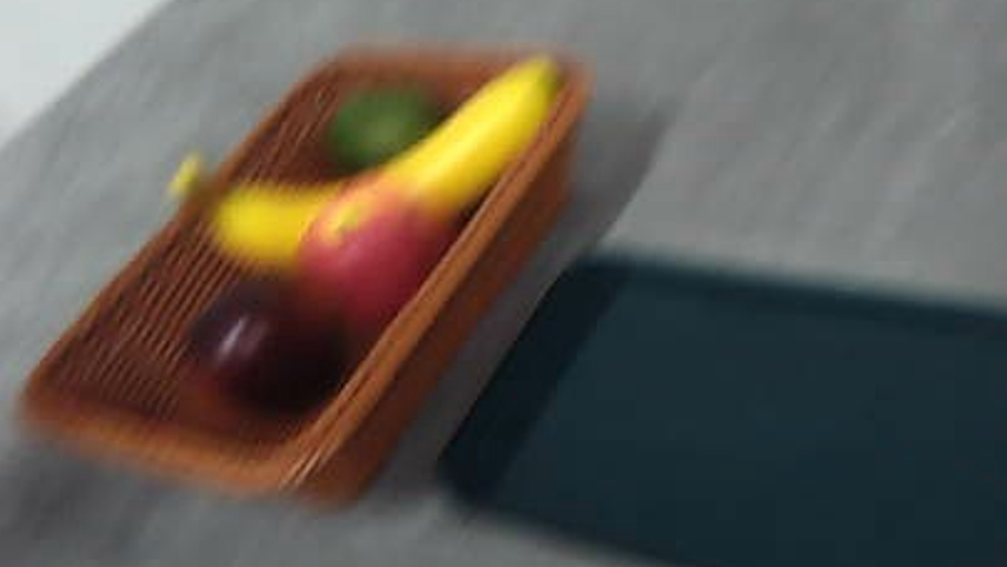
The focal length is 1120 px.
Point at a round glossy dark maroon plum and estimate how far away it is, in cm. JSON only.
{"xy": [274, 351], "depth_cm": 52.9}
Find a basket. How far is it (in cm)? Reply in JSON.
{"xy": [108, 389], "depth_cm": 56.3}
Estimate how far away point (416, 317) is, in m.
0.496
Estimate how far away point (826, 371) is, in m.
0.487
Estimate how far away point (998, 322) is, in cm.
47.7
